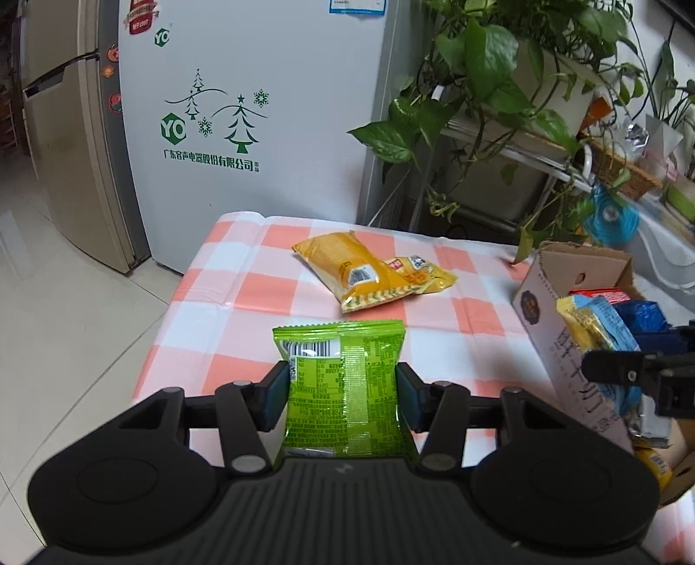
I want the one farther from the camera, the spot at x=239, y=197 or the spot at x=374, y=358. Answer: The spot at x=239, y=197
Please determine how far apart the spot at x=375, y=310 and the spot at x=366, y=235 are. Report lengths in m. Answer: Approx. 0.142 m
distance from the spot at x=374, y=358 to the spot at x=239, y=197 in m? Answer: Approx. 0.421 m
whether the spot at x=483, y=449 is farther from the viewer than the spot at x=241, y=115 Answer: No
